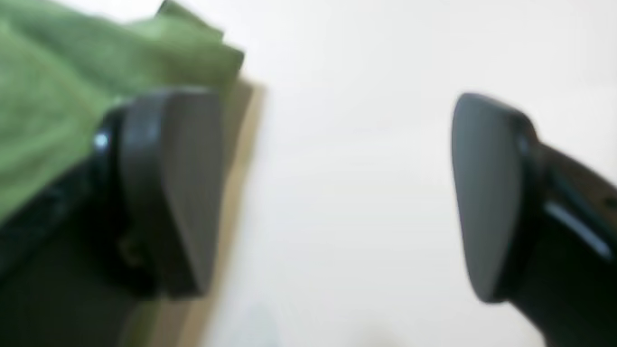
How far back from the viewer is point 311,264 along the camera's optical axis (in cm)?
20.1

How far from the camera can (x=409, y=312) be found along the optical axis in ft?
0.643

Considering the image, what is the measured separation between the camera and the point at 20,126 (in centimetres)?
20.2

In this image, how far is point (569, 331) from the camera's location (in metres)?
0.074

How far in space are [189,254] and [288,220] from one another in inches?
4.62

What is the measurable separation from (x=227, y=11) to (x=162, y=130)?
0.523 feet

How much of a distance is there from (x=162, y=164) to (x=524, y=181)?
5.8cm

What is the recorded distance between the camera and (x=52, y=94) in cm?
20.7

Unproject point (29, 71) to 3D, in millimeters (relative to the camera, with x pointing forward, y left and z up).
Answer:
(207, 113, 42)

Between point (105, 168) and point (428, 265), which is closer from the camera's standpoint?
point (105, 168)

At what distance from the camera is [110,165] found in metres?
0.082

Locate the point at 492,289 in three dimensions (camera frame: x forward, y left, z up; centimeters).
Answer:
(8.8, -3.3, -2.1)

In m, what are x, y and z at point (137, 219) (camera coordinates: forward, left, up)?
(0.083, 0.028, -0.007)

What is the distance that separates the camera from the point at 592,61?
21.9 cm

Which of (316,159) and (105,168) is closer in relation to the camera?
(105,168)

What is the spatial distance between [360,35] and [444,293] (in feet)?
0.385

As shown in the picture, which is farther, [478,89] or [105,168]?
[478,89]

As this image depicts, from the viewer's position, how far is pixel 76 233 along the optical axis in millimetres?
77

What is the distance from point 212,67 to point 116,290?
142 millimetres

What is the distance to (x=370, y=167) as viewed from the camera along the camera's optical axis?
0.686 ft

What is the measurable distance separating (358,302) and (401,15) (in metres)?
0.129
